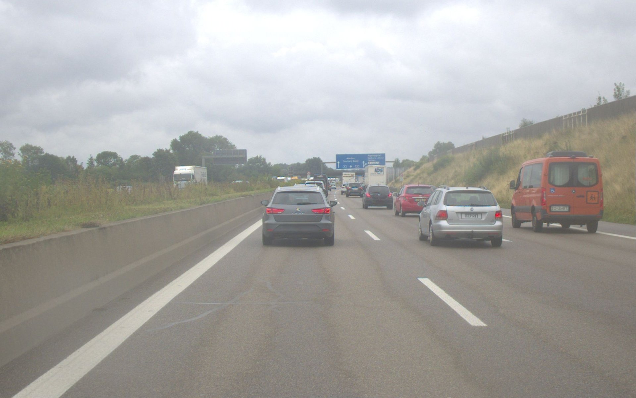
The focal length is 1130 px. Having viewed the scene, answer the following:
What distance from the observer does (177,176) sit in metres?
35.4

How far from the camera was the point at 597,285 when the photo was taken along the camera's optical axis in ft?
56.9

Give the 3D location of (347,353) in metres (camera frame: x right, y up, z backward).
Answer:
(0.29, -1.42, -10.29)

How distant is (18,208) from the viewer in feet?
55.1

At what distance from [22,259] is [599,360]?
5220 millimetres

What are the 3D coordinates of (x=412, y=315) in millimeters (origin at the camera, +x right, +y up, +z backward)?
(1128, -1393, -13241)

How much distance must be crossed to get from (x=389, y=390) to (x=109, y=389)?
6.82ft

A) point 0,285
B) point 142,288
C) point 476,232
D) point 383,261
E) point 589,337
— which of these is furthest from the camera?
point 476,232

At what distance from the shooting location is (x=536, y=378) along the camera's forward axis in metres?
9.09

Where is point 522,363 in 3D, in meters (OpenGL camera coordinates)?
(1.80, -1.46, -9.89)

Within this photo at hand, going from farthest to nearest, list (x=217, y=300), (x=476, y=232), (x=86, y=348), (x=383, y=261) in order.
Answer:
(x=476, y=232) → (x=383, y=261) → (x=217, y=300) → (x=86, y=348)

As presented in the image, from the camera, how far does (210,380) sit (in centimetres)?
879

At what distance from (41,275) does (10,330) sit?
4.42 feet

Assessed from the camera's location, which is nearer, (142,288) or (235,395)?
(235,395)

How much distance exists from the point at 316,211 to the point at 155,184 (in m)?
12.6

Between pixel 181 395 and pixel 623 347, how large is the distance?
15.3 ft

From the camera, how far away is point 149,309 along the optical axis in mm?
13515

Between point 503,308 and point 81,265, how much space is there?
516 cm

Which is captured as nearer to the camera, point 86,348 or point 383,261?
point 86,348

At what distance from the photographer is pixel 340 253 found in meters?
24.7

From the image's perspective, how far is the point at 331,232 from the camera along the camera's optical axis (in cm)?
2505

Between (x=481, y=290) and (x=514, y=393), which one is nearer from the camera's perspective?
(x=514, y=393)

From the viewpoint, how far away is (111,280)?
14082 millimetres
